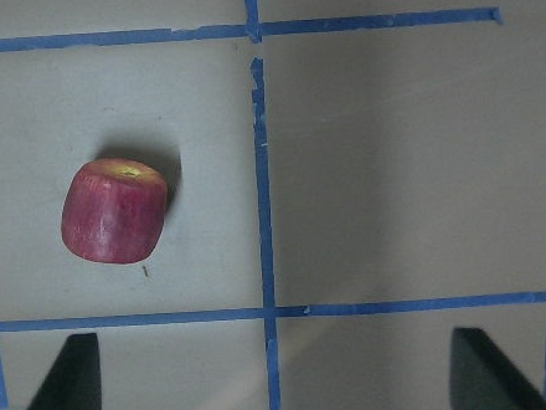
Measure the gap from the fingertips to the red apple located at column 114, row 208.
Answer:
25.4 cm, roughly.
